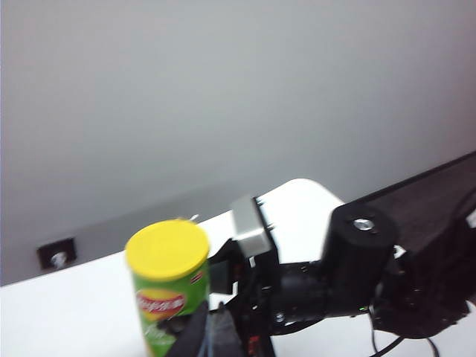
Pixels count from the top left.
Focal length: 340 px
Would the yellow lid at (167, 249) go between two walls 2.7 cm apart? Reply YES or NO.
NO.
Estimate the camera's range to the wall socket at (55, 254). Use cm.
87.8
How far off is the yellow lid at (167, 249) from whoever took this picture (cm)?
28.8
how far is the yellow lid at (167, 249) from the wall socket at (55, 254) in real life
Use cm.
73.9
